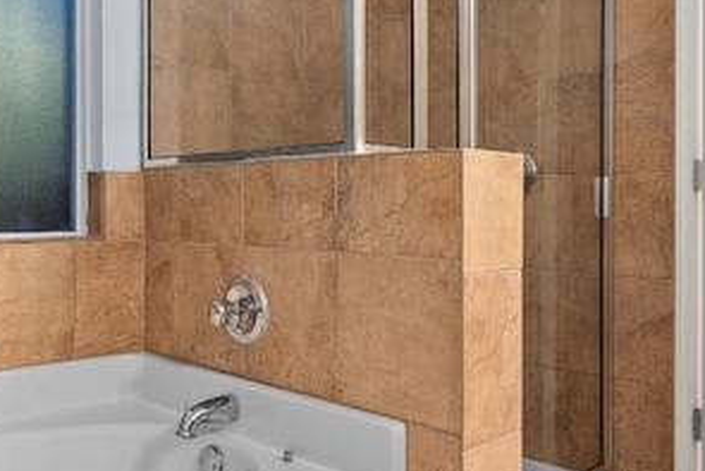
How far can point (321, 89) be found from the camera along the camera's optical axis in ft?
5.82

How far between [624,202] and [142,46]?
1.49 m

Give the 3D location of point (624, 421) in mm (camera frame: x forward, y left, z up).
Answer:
(2469, -804, -551)

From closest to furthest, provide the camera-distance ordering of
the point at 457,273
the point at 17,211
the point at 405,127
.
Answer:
1. the point at 457,273
2. the point at 405,127
3. the point at 17,211

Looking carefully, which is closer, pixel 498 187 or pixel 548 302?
pixel 498 187

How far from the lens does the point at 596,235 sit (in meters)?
2.47

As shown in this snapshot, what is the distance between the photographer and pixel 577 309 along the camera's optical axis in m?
2.42

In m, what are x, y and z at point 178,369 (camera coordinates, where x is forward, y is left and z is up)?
(2.02, 0.45, -0.34)

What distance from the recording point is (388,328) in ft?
5.04

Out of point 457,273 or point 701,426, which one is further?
point 701,426

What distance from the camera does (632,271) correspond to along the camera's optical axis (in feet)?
7.97

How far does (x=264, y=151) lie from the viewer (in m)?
1.87

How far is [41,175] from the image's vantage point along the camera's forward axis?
2.11 m

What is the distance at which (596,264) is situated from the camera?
8.10 ft

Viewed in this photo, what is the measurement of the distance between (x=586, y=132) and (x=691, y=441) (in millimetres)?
921

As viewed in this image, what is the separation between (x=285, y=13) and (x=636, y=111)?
110 cm

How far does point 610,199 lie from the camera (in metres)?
2.46

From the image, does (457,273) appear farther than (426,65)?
No

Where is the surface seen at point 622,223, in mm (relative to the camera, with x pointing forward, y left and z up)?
(2440, -799, 41)

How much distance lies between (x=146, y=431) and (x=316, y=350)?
1.65 feet

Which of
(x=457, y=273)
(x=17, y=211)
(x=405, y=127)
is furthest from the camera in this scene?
(x=17, y=211)

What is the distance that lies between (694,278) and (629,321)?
0.23 metres

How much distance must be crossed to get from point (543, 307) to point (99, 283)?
4.07ft
